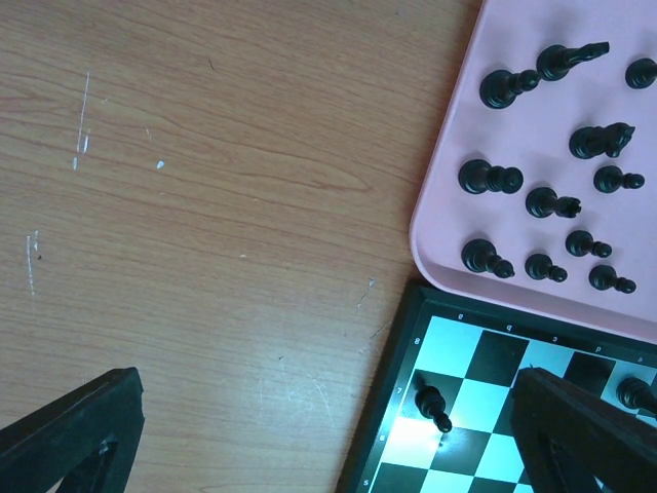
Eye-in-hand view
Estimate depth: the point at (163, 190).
20.4cm
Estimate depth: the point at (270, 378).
23.5cm
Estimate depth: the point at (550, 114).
22.0cm
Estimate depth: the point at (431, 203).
22.2cm
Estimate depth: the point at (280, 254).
22.0cm
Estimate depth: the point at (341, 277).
22.8cm
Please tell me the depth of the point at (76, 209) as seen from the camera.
20.0cm
